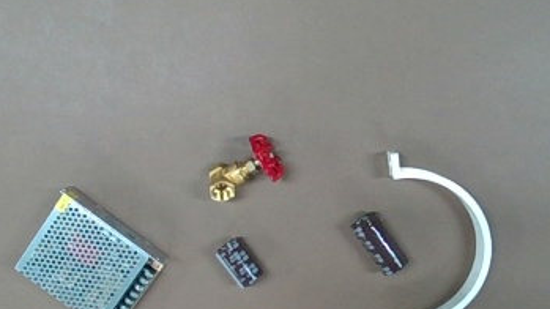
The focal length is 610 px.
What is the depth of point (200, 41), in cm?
62.2
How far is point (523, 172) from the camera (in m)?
0.613
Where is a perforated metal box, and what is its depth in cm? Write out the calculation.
Location: (85, 256)
Edge pixels: (41, 225), (141, 297)
Size in pixels = sqrt((141 - 41)^2 + (297 - 225)^2) = 123 px
Physical size: about 12.8 cm
Distance from the camera = focal length * physical size / size in pixels = 610 * 12.8 / 123 = 63.5 cm
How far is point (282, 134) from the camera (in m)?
0.629
